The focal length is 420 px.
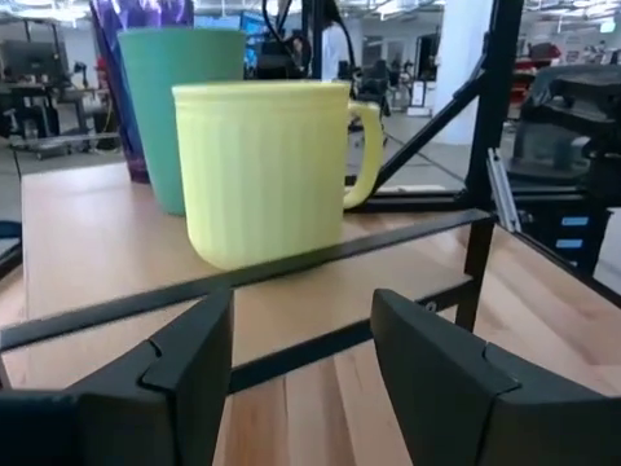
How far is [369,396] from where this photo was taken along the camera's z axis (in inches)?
13.26

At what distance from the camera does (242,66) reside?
10.67 inches

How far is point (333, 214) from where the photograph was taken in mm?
194

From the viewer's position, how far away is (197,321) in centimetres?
8.1

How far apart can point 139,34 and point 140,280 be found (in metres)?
0.14

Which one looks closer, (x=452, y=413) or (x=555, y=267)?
(x=452, y=413)

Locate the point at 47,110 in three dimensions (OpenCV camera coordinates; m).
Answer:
(-3.229, -1.502, 4.836)

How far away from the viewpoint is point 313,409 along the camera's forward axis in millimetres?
322

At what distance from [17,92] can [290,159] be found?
581.0cm

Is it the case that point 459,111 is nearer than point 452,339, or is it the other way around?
point 452,339

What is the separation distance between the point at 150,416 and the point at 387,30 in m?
5.41

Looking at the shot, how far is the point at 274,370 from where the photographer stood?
0.456 ft

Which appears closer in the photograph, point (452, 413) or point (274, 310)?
point (452, 413)

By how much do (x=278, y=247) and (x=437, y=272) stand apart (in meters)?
0.08

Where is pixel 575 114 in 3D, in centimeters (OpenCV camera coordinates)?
(45.8, -20.6, 76.9)

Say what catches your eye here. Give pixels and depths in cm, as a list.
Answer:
- yellow mug (263,168): 17.0 cm

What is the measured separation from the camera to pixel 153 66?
0.24 meters

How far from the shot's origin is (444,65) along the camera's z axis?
4729 mm
